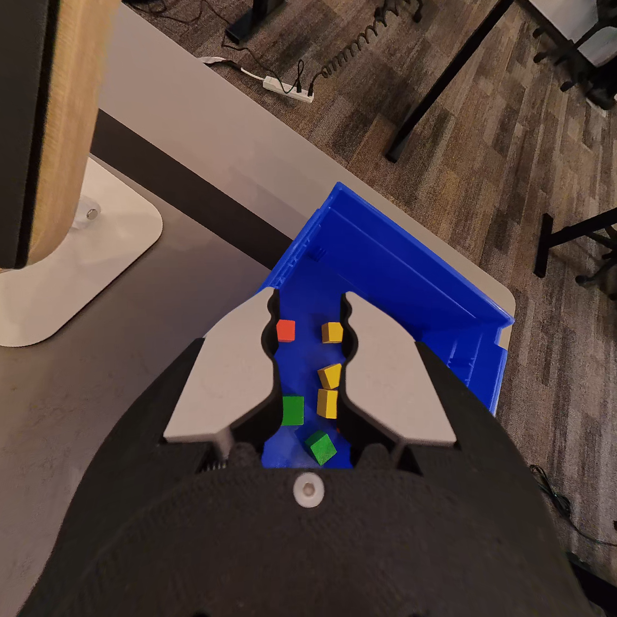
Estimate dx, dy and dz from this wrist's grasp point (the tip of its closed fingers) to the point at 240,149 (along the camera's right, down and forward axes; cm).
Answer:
(-8.2, -18.4, 16.7)

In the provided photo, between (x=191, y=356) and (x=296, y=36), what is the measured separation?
7.107 feet

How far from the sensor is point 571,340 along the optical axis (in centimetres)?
172.1

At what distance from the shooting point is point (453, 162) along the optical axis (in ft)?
5.722

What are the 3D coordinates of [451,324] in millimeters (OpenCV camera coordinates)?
(161, 18, 293)

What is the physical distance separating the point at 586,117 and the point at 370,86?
2.601m

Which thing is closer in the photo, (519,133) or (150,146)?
(150,146)

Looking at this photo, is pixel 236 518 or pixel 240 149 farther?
pixel 240 149

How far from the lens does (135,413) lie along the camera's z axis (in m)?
0.068

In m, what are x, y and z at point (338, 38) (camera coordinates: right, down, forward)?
(0.191, -1.720, 1.648)

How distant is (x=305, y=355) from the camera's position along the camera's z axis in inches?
10.95

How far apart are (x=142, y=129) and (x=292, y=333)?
272mm

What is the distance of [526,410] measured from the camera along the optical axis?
145.6 centimetres

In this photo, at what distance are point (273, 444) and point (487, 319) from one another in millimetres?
245

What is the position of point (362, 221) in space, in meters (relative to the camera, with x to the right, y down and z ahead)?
(0.049, -0.080, 0.237)

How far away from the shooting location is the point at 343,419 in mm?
75

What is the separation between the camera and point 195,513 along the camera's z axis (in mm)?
47

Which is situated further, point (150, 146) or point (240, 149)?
point (240, 149)

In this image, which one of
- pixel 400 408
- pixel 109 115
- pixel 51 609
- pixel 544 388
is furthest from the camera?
pixel 544 388

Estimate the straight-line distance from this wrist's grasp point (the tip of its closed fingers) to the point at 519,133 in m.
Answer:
2.960

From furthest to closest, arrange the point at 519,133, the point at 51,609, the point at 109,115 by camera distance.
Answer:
1. the point at 519,133
2. the point at 109,115
3. the point at 51,609

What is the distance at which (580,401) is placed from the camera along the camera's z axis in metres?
1.618

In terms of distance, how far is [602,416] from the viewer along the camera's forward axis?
165.3 centimetres

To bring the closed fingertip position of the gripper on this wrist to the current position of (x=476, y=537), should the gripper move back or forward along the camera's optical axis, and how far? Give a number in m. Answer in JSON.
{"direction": "back", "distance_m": 0.100}

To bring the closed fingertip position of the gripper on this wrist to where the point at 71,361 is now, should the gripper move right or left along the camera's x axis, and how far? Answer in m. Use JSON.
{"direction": "left", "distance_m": 0.198}

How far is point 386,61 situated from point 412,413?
244.0 cm

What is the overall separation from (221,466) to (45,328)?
0.242m
